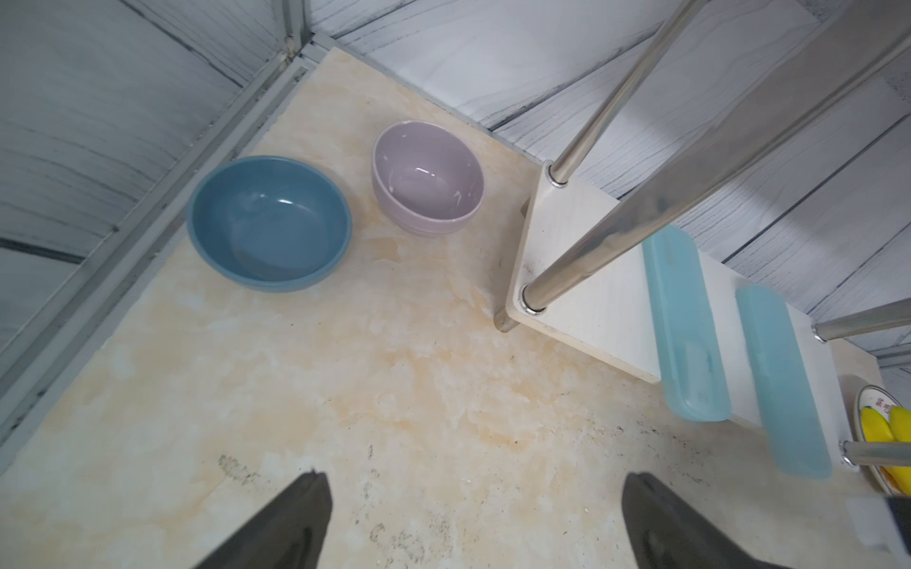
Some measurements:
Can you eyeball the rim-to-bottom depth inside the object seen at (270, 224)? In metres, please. 0.04 metres
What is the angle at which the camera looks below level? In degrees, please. 59°
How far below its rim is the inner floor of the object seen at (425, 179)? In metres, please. 0.05 metres
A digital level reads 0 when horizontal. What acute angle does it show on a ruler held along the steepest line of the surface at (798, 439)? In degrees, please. 8°
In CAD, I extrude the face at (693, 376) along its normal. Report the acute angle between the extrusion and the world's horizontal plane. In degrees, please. 83°
